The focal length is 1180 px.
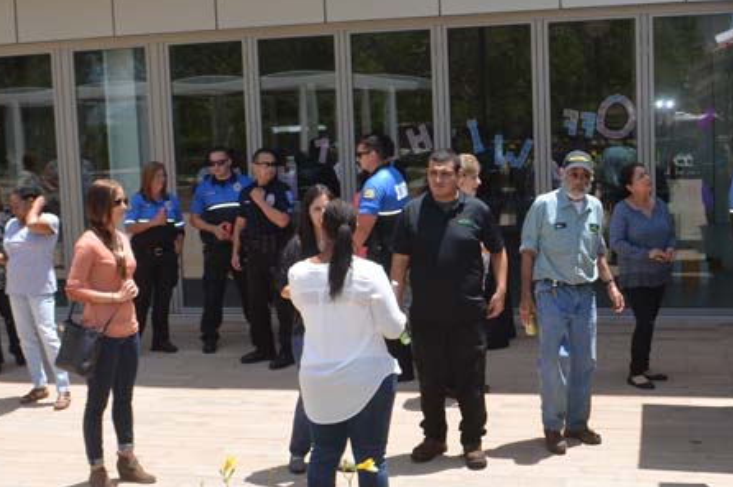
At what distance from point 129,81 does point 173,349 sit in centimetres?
337

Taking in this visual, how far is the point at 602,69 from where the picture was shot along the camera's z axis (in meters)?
11.3

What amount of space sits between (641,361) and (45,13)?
7.53m

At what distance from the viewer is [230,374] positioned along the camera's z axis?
9955 mm

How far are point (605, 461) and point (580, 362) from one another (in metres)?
0.62

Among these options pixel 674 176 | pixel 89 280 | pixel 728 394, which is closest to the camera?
pixel 89 280

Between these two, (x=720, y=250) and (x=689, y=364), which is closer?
(x=689, y=364)

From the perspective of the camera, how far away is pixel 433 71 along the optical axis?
38.2ft

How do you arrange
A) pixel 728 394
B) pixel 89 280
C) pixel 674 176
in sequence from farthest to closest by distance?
pixel 674 176
pixel 728 394
pixel 89 280

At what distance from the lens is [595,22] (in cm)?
1126

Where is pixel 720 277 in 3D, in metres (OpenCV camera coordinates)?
(3.41, 0.32, 11.31)

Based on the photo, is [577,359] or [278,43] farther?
[278,43]

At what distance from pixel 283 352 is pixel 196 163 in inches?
129

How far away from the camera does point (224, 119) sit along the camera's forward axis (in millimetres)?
12462

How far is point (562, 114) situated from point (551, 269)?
452 cm

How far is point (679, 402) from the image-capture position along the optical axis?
835 cm

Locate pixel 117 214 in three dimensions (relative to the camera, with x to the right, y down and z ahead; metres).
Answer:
(-1.42, -0.16, 6.70)

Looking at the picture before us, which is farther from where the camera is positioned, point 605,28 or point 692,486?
point 605,28

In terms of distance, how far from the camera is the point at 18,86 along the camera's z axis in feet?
43.2

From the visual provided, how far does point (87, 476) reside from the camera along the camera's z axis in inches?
281

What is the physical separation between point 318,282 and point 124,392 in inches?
72.2

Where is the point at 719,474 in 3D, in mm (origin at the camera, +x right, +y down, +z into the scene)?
(2008, 1315, 6700)

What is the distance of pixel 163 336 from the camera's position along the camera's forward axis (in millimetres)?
10966
